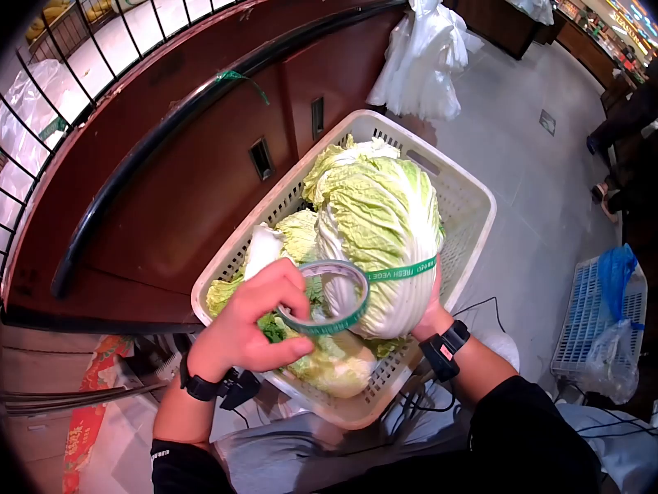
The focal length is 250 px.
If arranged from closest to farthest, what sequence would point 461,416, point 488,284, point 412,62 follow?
1. point 461,416
2. point 412,62
3. point 488,284

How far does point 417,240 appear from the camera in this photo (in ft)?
0.790

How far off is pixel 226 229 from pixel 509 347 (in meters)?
0.586

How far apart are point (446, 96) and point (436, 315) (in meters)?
0.571

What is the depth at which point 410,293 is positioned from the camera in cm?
24.3

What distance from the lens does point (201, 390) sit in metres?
0.228

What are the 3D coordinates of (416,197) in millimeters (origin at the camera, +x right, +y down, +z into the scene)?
(89, -51, 245)

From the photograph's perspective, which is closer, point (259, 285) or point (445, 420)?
point (259, 285)

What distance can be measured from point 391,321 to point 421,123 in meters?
1.058

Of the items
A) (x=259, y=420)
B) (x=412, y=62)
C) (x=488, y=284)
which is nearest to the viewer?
(x=412, y=62)

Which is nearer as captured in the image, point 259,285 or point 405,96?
point 259,285

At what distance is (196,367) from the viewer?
230mm

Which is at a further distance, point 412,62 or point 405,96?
point 405,96

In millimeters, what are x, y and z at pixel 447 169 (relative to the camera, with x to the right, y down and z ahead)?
(284, -189, 542)

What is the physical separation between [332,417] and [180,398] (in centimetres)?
26.7

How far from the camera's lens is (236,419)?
2.173 ft

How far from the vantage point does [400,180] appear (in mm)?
246

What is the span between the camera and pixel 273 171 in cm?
47.0

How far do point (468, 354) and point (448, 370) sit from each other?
5.0 cm

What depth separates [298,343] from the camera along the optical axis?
7.62 inches

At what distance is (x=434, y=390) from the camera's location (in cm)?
39.9

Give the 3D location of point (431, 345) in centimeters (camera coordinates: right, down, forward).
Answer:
(13.6, 13.2, 29.9)

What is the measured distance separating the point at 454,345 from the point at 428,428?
8.34 inches
